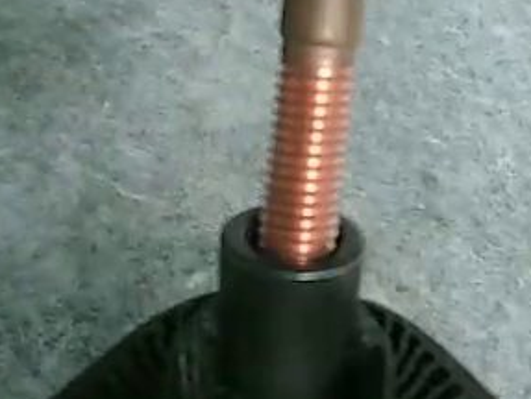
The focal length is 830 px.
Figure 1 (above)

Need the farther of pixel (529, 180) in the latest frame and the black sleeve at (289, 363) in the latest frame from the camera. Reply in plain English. Between the black sleeve at (289, 363) in the latest frame and pixel (529, 180) in the latest frame, the one that lies farther from the camera is pixel (529, 180) in the latest frame.
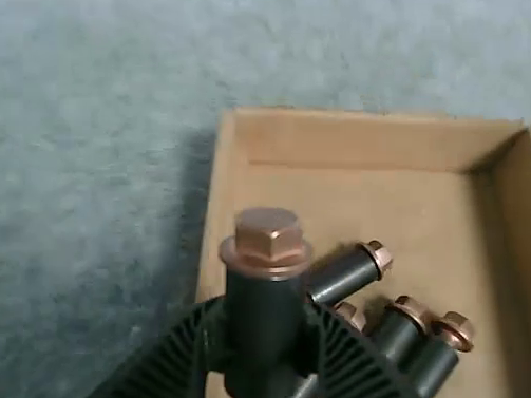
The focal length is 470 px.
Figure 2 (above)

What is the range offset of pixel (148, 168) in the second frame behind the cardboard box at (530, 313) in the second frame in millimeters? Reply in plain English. Measured from the camera, pixel (148, 168) in the second frame sits behind the cardboard box at (530, 313) in the second frame by 53 millimeters.
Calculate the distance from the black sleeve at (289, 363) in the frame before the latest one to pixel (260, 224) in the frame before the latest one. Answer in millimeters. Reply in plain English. Straight-line distance, the black sleeve at (289, 363) in the frame before the latest one to pixel (260, 224) in the frame before the latest one: 19 millimeters.
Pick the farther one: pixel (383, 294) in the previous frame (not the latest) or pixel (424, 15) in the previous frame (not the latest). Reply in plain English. Of pixel (383, 294) in the previous frame (not the latest) and pixel (424, 15) in the previous frame (not the latest), the more distant from the viewpoint is pixel (424, 15) in the previous frame (not the latest).
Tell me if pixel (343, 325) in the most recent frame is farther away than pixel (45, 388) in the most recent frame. No.
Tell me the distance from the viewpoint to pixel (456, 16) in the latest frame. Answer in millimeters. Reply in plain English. The camera is separated from pixel (456, 16) in the latest frame by 352 millimeters.
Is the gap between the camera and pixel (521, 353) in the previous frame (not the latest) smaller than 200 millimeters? No.
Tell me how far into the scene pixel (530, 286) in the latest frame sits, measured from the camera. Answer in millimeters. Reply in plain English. The depth of pixel (530, 286) in the latest frame is 225 millimeters.
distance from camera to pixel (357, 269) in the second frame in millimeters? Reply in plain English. Pixel (357, 269) in the second frame sits 221 millimeters from the camera.
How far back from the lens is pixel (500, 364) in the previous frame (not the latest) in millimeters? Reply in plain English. As far as I can tell, pixel (500, 364) in the previous frame (not the latest) is 250 millimeters from the camera.
